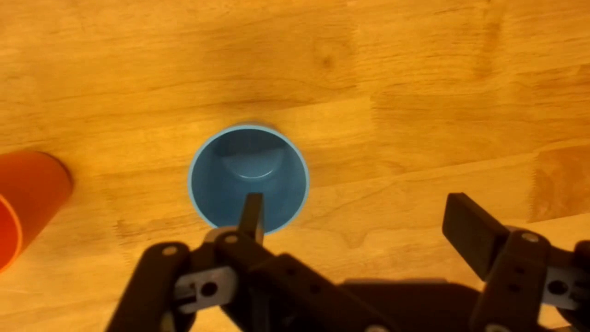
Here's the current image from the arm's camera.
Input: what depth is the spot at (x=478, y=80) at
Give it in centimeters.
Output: 29.9
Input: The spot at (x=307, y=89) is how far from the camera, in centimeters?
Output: 28.8
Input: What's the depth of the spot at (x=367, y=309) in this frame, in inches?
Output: 2.9
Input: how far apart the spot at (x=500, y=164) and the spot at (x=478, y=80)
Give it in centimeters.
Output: 8.8
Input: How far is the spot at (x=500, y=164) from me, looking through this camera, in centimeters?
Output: 32.7
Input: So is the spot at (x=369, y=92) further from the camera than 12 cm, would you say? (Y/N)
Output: Y
